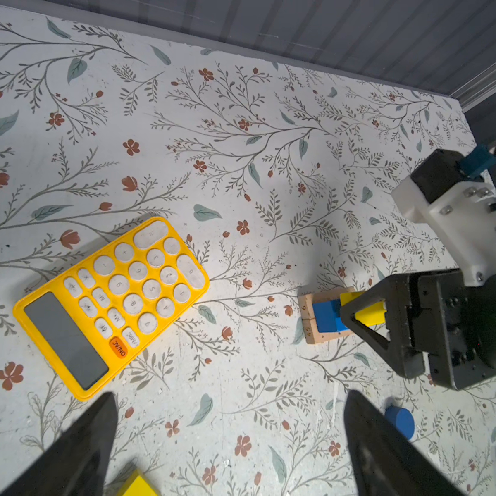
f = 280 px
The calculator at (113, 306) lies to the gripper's left.
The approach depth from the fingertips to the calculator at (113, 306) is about 5.0 inches.
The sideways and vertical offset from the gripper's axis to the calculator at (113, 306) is 3.7 inches to the left and 2.2 inches down.
